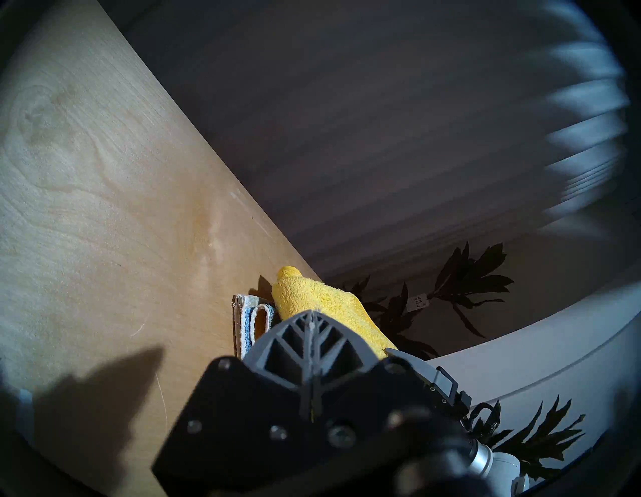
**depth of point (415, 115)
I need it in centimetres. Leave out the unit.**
85.3

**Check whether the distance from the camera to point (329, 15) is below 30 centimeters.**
no

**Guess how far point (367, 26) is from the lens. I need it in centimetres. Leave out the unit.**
63.5

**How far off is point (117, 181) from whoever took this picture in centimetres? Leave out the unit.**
17.8

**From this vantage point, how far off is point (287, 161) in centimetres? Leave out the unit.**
94.2

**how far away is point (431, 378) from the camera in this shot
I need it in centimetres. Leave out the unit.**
24.7

